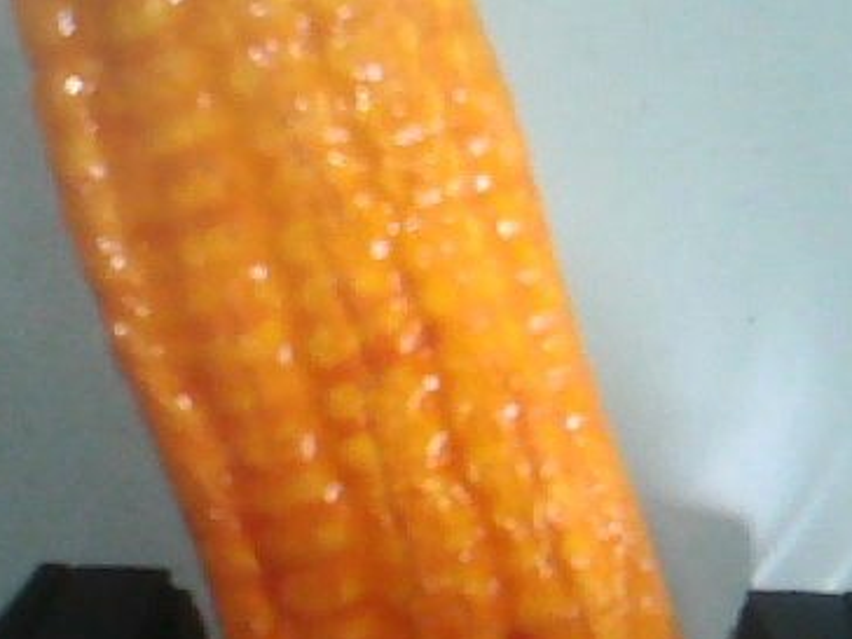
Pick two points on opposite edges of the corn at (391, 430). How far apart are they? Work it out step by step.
Real span ≈ 3.6 cm
Edge pixels: (180, 499), (585, 368)
Span in pixels = √((585 - 180)² + (499 - 368)²) = 426 px
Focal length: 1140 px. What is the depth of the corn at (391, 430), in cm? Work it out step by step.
Distance = focal length · real span / span in pixels = 1140 · 3.6 / 426 = 9.6 cm
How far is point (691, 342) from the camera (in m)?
0.13
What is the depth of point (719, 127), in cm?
13.3
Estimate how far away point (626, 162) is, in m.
0.13
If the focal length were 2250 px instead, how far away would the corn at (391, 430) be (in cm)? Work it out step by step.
Distance = focal length · real span / span in pixels = 2250 · 3.6 / 426 = 19.0 cm
